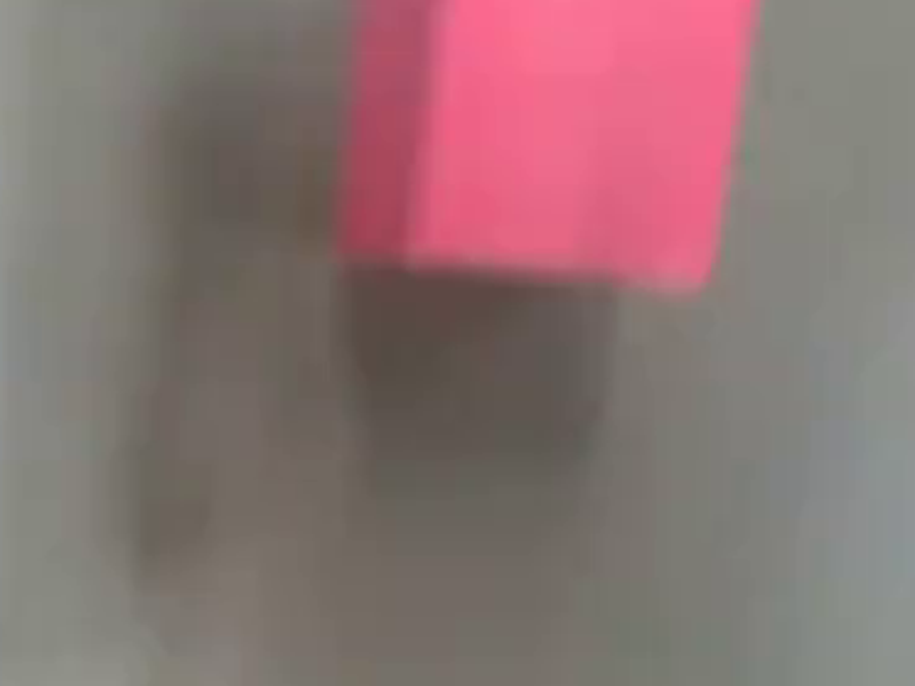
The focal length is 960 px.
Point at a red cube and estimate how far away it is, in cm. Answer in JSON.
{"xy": [554, 65], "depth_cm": 16.5}
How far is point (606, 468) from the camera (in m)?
0.255
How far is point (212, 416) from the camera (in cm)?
22.1
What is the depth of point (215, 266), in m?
0.214
